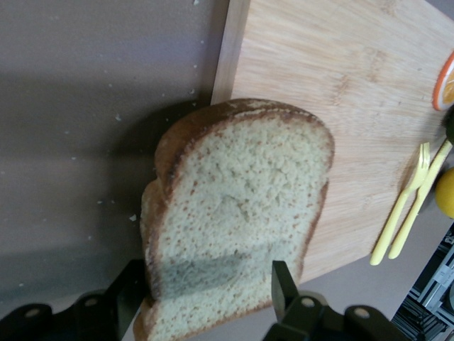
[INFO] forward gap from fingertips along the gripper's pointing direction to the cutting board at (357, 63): 1.7 cm
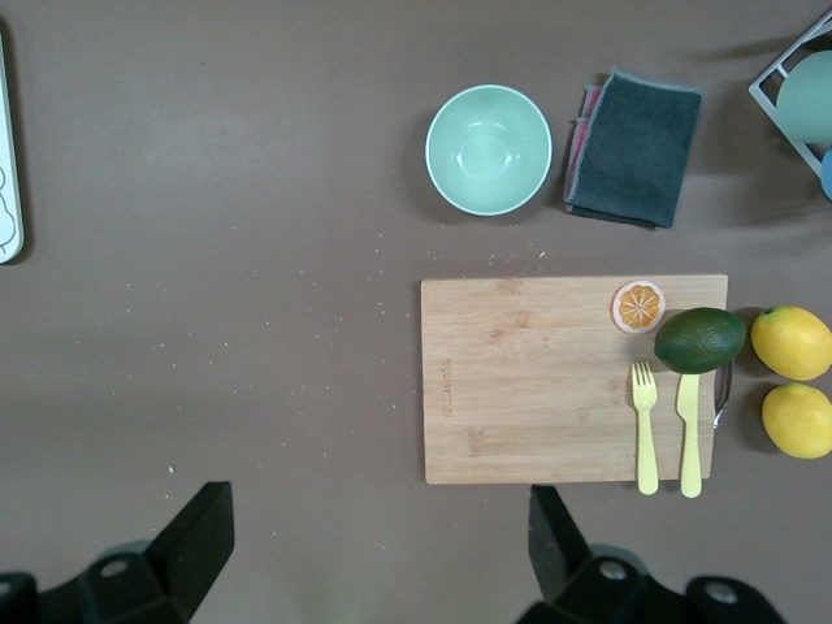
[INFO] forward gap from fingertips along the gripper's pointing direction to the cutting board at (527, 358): 38.6 cm
